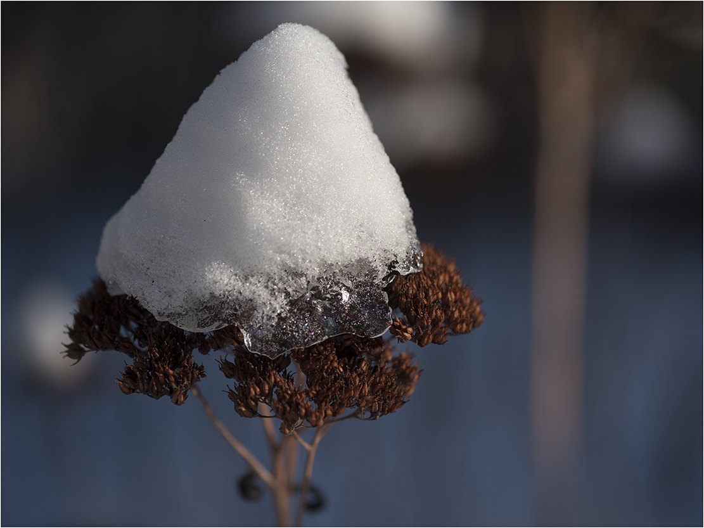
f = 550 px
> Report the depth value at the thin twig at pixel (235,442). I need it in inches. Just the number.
4.9
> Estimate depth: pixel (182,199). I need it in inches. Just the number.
4.0
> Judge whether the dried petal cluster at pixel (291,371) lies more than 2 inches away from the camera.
Yes.
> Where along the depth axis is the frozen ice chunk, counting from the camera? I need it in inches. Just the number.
3.9
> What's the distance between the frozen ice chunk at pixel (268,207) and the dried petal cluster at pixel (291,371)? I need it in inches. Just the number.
1.2
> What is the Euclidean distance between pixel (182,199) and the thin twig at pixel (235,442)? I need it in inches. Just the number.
2.3
